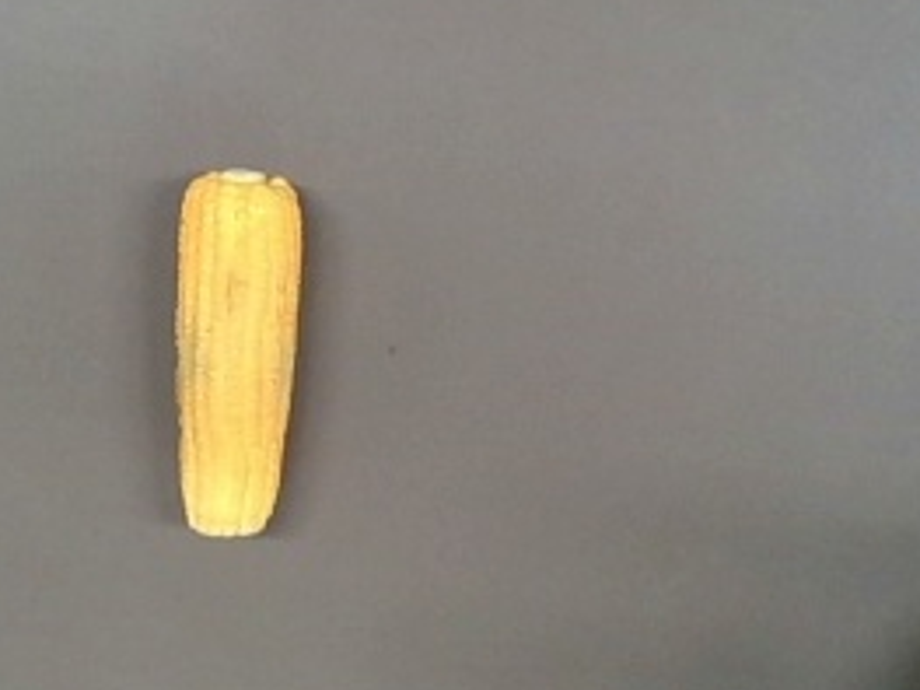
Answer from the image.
> Could you tell me how long the corn at [232, 236] is in the real world?
A: 7 centimeters
B: 15 centimeters
B
> How wide must the gripper open to fit around the corn at [232, 236]?
A: 10 centimeters
B: 5 centimeters
B
> distance from camera to the corn at [232, 236]?
A: 55 centimeters
B: 17 centimeters
C: 30 centimeters
A
